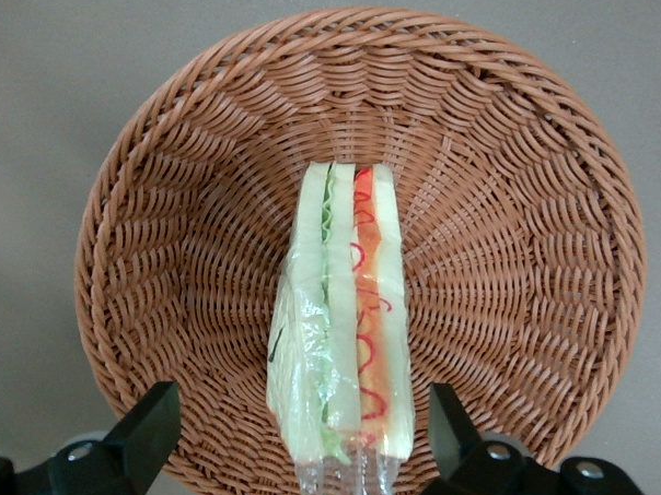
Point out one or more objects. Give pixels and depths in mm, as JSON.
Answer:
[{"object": "basket", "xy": [183, 203], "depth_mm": 244}, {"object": "sandwich", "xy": [341, 337], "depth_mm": 167}]

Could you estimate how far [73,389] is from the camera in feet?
0.96

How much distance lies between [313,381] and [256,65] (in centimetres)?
13.9

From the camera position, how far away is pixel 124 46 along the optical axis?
0.793 ft

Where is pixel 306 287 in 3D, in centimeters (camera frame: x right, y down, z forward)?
(-1.0, 1.7, 18.0)

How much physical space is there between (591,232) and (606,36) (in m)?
0.11

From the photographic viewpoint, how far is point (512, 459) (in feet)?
0.33

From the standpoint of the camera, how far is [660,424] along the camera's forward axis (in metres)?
0.29

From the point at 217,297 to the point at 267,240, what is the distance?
4.8 centimetres

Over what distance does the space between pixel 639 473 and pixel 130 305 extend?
1.202 ft

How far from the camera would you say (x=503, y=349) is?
0.872 feet

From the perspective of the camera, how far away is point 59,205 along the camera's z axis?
26.4 centimetres

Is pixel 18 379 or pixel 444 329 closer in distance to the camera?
pixel 444 329

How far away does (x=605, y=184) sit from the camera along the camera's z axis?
7.90 inches

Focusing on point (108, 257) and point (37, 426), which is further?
point (37, 426)

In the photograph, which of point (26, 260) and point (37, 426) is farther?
point (37, 426)

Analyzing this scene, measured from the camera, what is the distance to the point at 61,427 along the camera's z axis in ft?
0.99

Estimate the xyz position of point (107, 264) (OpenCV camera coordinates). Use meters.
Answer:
(-0.113, 0.009, 0.217)
